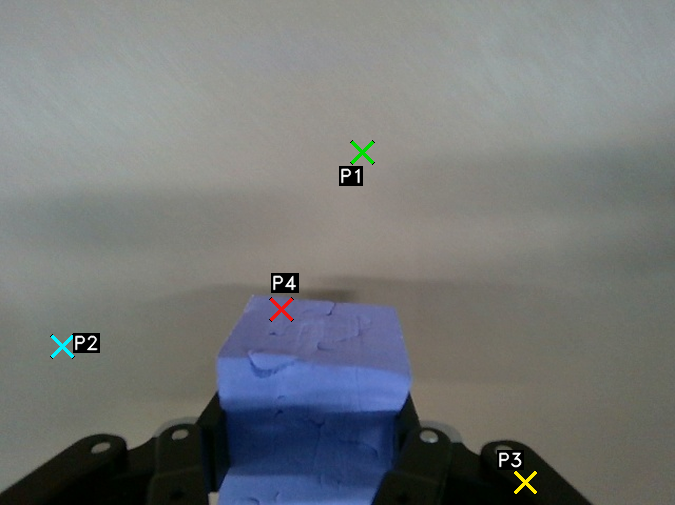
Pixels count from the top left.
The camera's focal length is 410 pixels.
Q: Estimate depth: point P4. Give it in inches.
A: 6 inches
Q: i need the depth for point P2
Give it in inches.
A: 9 inches
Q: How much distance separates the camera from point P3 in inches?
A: 4 inches
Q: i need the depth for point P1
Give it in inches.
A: 8 inches
